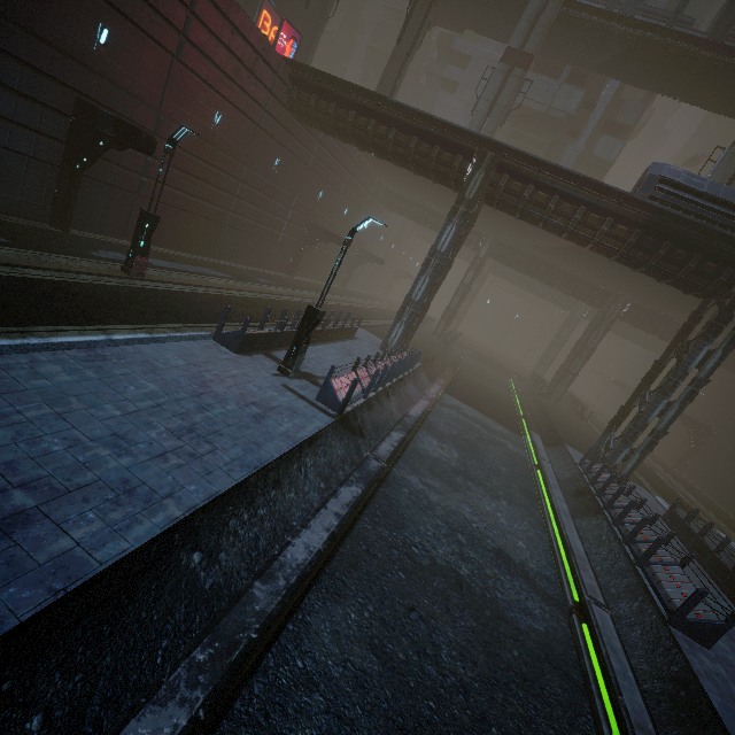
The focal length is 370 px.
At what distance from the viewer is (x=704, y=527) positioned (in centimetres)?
1510

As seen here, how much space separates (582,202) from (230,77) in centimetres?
1847

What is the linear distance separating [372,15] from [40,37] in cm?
6004

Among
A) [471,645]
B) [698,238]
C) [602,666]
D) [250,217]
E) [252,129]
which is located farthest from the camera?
[250,217]

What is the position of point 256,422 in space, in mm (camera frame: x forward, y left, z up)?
(8930, 2693, -1326)

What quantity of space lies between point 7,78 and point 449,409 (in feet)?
74.3

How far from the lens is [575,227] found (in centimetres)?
1820

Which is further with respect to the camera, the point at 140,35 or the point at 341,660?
the point at 140,35

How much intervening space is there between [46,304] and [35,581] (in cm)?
796

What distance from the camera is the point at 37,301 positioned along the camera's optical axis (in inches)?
364

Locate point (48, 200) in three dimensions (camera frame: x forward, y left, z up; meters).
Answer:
(14.70, 12.74, 6.68)

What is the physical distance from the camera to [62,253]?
12.9 metres

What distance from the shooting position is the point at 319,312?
11594 millimetres

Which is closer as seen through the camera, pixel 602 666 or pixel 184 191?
pixel 602 666

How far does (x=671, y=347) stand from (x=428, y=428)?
46.7 feet

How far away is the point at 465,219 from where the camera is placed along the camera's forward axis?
780 inches

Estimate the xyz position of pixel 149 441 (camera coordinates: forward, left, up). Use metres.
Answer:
(6.71, 3.97, -1.35)

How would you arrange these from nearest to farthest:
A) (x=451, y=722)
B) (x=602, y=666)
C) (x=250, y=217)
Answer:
(x=451, y=722) → (x=602, y=666) → (x=250, y=217)

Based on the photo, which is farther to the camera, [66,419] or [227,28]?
[227,28]

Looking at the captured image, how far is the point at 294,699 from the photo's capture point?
5.12 m

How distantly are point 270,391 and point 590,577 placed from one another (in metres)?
10.6

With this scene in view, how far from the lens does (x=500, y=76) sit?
27.2 metres

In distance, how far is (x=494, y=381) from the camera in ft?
129
